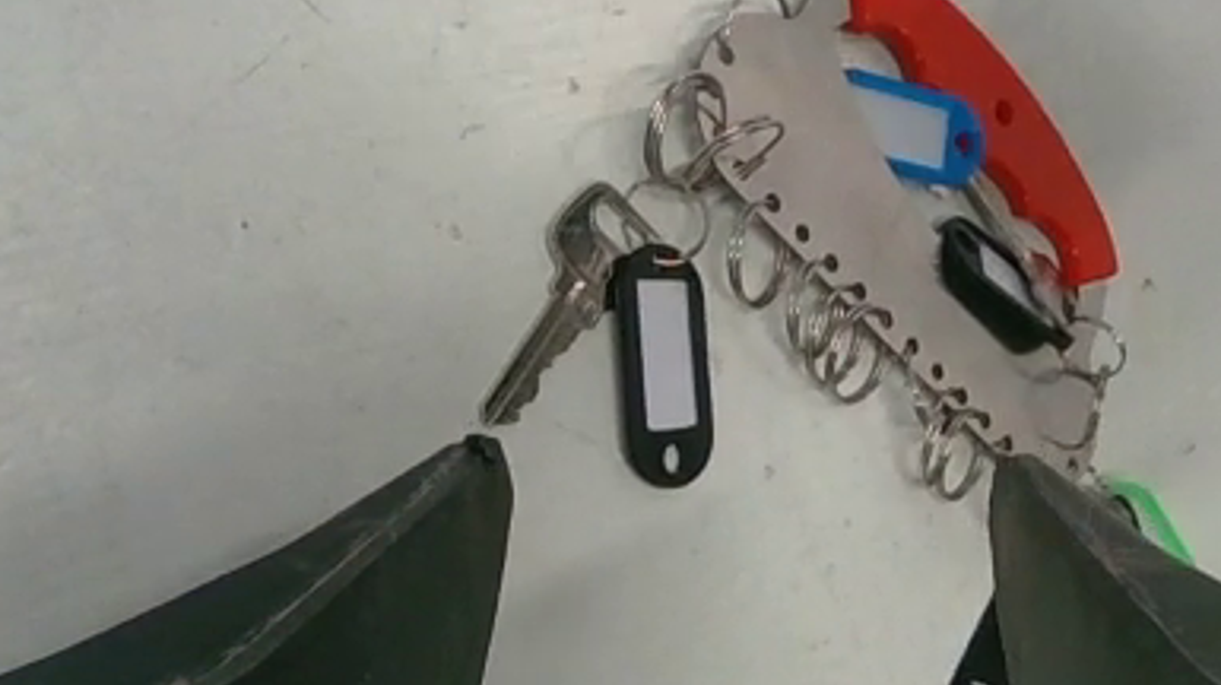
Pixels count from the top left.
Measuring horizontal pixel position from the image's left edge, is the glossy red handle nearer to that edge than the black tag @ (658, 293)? No
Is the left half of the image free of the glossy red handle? Yes
